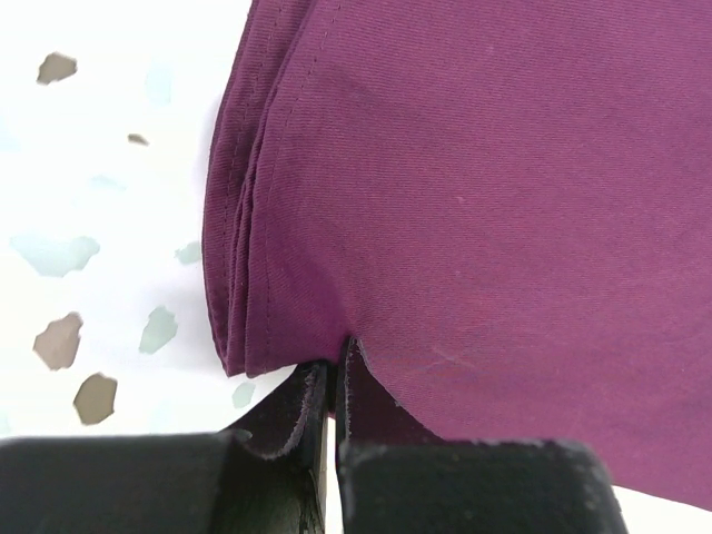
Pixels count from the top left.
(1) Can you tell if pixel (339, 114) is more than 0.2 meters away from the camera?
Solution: no
